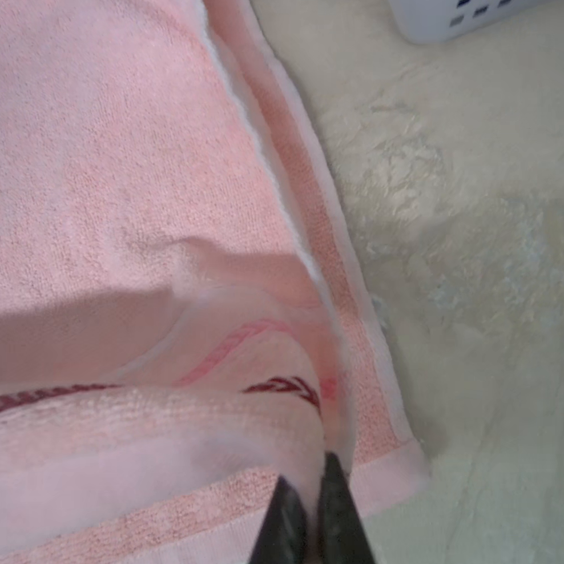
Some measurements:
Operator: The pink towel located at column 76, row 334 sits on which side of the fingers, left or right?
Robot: For the pink towel, it's left.
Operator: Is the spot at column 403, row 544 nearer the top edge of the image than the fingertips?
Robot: No.
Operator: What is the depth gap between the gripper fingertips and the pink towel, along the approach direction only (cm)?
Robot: 9.3 cm forward.
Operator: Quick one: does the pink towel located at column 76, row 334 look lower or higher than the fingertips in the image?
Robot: The pink towel located at column 76, row 334 is higher in the image.
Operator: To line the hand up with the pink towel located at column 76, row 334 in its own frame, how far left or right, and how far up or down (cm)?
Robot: Shift 11.3 cm left and 2.7 cm down.
